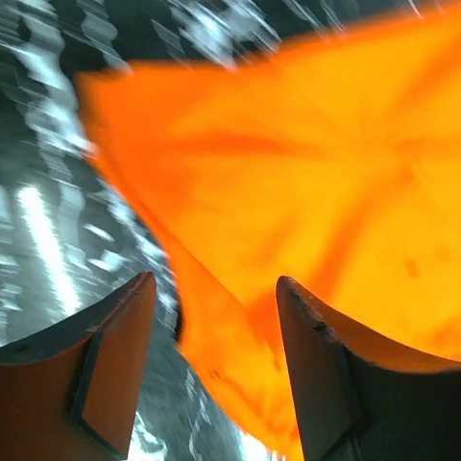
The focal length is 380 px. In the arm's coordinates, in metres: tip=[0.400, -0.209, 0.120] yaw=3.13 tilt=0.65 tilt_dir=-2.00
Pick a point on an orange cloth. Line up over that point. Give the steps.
Orange cloth: pixel (351, 165)
Where the gripper would land: (171, 222)
Offset right in the picture ≈ 0.130 m
Offset up in the picture ≈ 0.035 m
Picture right, in the arm's axes = (cos(yaw), sin(yaw)) = (cos(3.13), sin(3.13)) = (-1.000, 0.012)
Picture up, in the arm's axes = (-sin(yaw), cos(yaw)) = (-0.012, -1.000)
Move = offset right · picture right + offset up · picture up = 0.130 · (-1.000, 0.012) + 0.035 · (-0.012, -1.000) = (-0.130, -0.033) m
Target = tip + move = (0.400, -0.209) + (-0.130, -0.033) = (0.270, -0.242) m
Length of the move = √((-0.130)² + (-0.033)²) = 0.134 m
Lined up before the move (within 0.02 m)? 0.134 ≥ 0.02, so no
